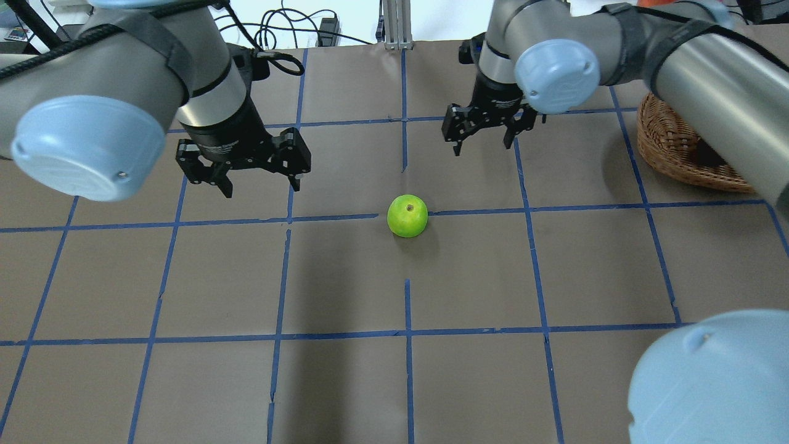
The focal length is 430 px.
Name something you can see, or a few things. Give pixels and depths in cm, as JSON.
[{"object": "aluminium frame post", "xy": [397, 19], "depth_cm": 98.7}, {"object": "black power strip", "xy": [328, 24], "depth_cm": 120.6}]
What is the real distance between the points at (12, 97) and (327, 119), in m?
0.743
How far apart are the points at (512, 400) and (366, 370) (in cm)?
25.6
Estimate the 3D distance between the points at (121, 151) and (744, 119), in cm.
46.1
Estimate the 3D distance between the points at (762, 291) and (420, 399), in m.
0.655
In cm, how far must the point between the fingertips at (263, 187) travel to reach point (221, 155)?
13.0
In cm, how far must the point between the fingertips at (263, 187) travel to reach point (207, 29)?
26.0
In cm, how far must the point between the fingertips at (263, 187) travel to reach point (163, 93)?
28.7
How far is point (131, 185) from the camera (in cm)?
29.0
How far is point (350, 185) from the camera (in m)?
0.917
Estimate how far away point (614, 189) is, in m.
0.880
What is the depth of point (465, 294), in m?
0.809
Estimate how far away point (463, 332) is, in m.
0.777
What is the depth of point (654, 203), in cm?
86.7
